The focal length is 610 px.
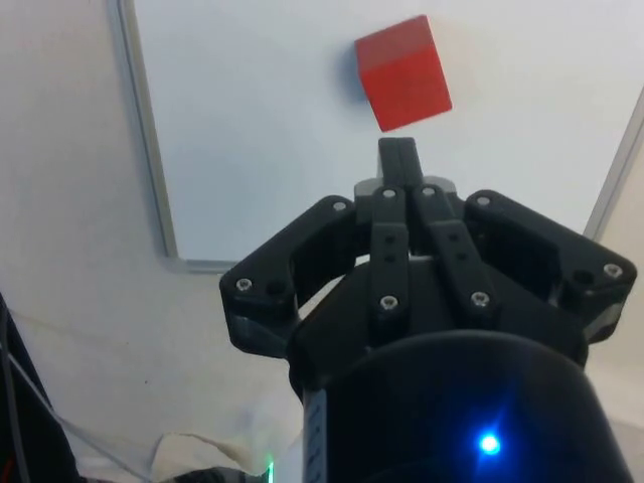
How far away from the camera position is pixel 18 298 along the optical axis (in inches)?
24.19

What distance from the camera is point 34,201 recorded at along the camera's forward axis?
1.740 ft

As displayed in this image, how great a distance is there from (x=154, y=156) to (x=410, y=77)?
8.76 inches

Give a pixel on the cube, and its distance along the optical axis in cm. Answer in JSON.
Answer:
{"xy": [403, 72], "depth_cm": 37.9}

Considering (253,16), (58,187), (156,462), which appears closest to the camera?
(253,16)

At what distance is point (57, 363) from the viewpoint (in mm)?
688

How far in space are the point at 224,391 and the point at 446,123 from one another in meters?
0.42

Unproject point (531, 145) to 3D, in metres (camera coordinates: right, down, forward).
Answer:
(0.164, -0.084, 0.485)

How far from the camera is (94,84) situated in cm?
45.3

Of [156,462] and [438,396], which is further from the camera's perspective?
[156,462]

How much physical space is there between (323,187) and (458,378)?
1.348 feet

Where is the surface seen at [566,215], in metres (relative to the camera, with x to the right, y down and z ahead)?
(0.211, -0.032, 0.536)

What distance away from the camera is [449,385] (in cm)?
11.0

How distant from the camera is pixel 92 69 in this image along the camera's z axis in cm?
44.5

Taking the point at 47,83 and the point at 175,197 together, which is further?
the point at 175,197

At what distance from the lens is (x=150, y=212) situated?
53.7 centimetres

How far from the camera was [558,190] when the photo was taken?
517mm
